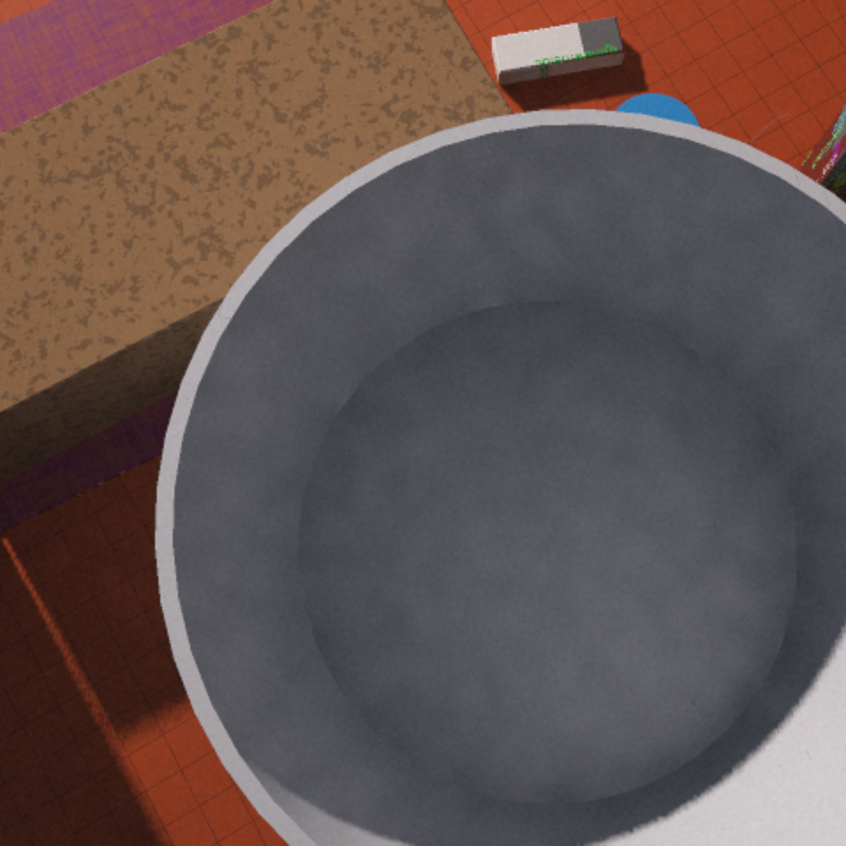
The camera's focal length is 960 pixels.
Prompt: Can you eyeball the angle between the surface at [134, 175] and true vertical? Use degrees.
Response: 90

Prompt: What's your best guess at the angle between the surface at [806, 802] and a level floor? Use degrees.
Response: 89

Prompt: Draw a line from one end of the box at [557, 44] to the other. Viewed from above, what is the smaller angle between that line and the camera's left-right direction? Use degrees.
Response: 10

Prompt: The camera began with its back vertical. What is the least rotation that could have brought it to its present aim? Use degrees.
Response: 79

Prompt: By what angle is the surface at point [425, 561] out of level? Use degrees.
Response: 0

